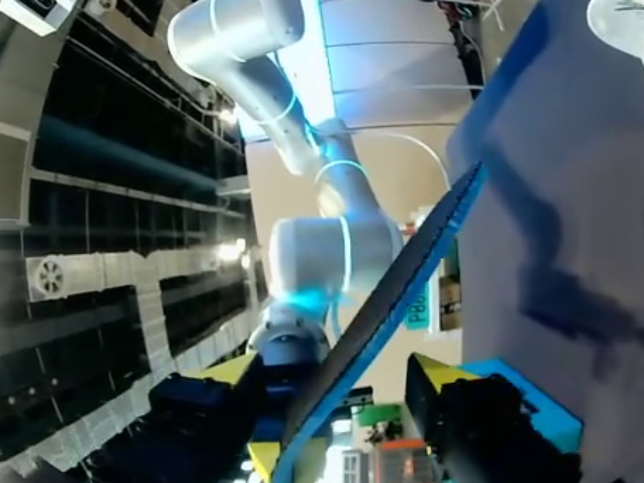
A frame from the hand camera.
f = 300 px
range to the spot at pixel (369, 373) (m) = 2.46
camera-nearest of the spot at pixel (205, 315) and the spot at pixel (513, 240) = spot at pixel (513, 240)
deeper of the spot at pixel (527, 113) and the spot at pixel (235, 259) = spot at pixel (235, 259)
depth reading for the spot at pixel (245, 257) (m) = 7.92
